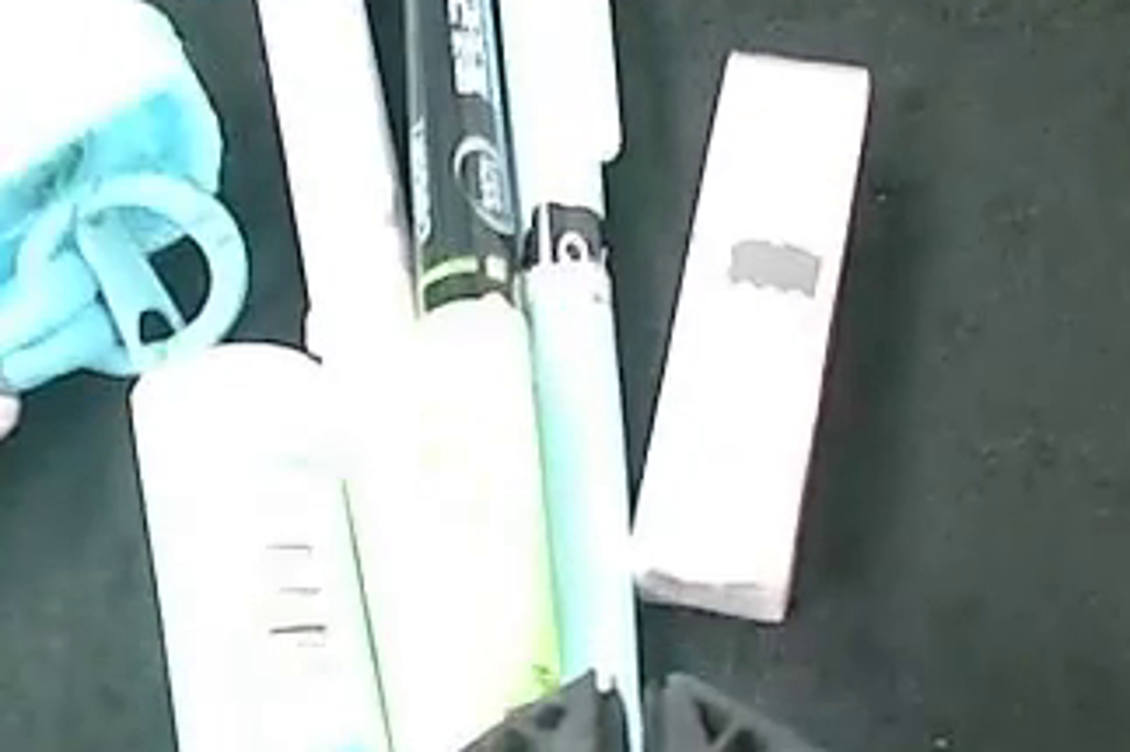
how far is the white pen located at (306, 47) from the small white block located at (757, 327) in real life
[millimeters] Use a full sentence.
Measured in 3D, the distance from the small white block located at (757, 327) to the white pen located at (306, 47) is 60 mm.
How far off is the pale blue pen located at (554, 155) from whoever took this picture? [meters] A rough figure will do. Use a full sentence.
The camera is separated from the pale blue pen located at (554, 155) by 0.18 m.
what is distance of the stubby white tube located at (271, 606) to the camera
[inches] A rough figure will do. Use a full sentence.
The estimated depth of the stubby white tube located at (271, 606) from the camera is 6 in.
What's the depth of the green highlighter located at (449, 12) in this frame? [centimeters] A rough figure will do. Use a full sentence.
From the lens, the green highlighter located at (449, 12) is about 18 cm away.
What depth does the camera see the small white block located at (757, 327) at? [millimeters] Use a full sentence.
The small white block located at (757, 327) lies at roughly 169 mm from the camera.
